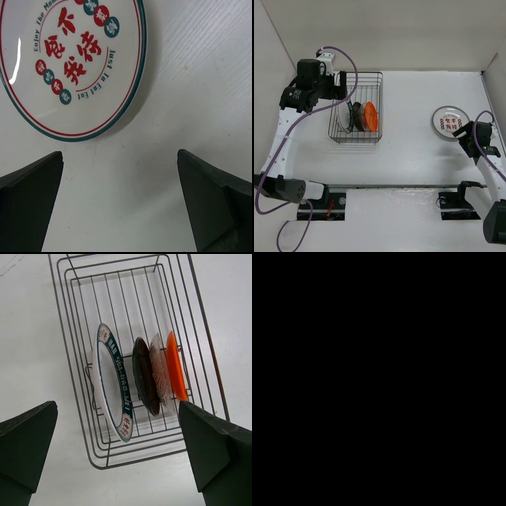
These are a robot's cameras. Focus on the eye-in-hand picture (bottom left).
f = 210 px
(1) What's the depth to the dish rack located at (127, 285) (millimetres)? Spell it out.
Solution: four hundred seventy-three millimetres
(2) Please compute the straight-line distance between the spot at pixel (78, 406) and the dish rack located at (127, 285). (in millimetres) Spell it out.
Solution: two hundred ninety-six millimetres
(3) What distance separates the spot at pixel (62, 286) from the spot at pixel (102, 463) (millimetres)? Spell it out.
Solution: four hundred four millimetres
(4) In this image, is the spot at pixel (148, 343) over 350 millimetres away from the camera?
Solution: yes
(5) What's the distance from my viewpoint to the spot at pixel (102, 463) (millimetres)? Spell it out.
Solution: four hundred forty millimetres
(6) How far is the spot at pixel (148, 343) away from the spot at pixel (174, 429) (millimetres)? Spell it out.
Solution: two hundred one millimetres
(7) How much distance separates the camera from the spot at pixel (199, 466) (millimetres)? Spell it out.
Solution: one hundred fourteen millimetres
